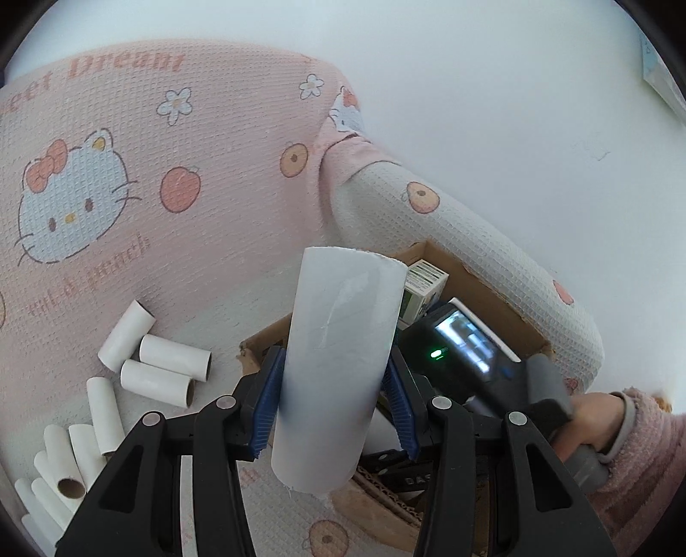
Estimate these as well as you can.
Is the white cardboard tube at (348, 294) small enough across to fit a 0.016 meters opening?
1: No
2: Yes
1
